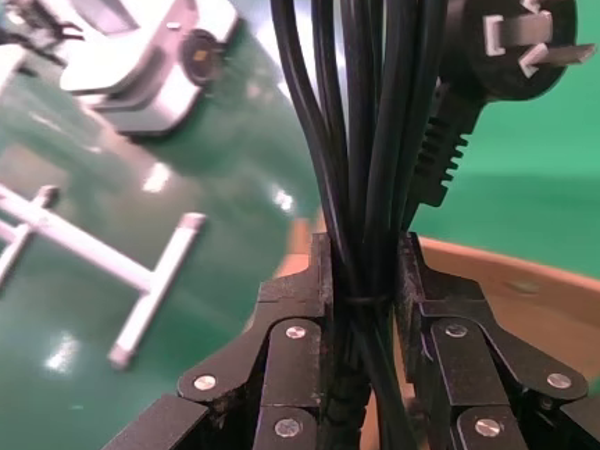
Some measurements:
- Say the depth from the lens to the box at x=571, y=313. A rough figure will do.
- 34 centimetres.
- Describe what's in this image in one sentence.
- A black two-jaw gripper holds a bundle of black cable with a plug on it, above a shiny green floor with an orange-brown box-like object below and white metal legs to the left.
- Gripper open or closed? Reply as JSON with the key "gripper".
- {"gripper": "closed"}
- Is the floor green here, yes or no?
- Yes, it's green.
